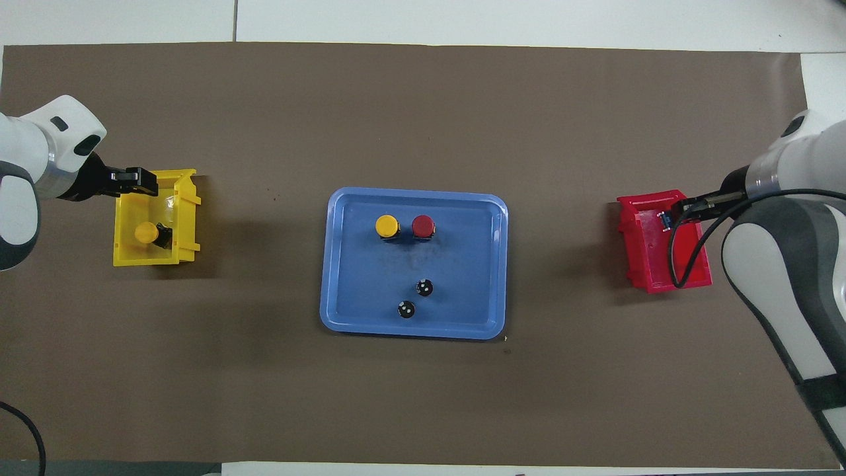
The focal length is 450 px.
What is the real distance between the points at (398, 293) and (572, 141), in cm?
44.5
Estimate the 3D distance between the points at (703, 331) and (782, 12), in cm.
66.5
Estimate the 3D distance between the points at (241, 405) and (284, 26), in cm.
73.4
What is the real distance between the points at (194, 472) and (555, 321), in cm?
140.0
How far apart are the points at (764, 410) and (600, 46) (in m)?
0.745
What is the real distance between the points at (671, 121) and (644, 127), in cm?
5.6
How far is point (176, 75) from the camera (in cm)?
88.9
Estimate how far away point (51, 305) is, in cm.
84.4
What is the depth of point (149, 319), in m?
0.839
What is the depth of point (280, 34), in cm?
90.3
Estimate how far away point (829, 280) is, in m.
0.336
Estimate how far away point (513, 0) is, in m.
0.915
